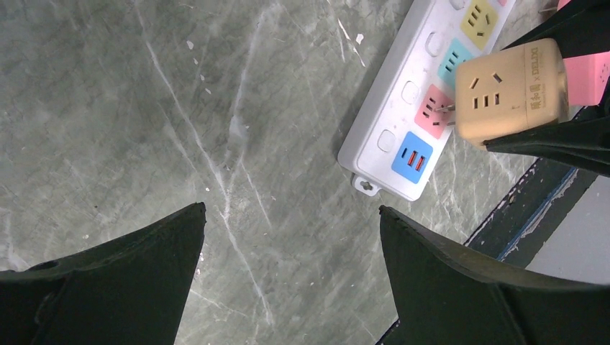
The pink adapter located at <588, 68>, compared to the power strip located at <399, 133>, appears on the right side in the image.
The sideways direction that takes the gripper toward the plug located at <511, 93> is right.
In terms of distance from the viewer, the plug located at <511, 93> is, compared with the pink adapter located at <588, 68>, closer.
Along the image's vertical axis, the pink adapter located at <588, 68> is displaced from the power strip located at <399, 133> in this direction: up.
